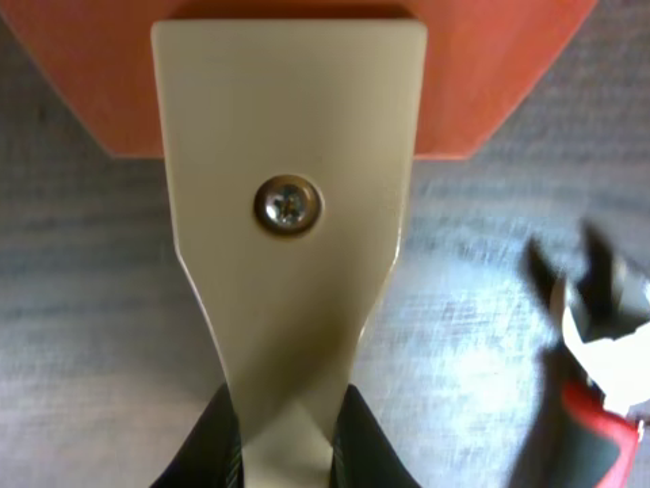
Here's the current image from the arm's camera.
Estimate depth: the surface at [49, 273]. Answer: 8.4 centimeters
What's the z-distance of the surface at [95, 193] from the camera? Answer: 7.8 centimeters
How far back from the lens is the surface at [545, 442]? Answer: 10.6 centimeters
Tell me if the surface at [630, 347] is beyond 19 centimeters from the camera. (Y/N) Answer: N
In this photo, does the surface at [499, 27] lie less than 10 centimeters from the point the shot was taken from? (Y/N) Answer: Y
